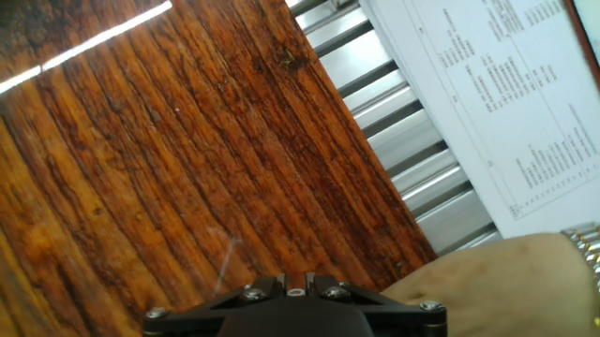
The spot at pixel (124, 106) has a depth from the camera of 344 mm.
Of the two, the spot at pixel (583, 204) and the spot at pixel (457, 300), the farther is the spot at pixel (583, 204).
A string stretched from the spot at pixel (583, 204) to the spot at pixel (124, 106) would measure 383 mm.
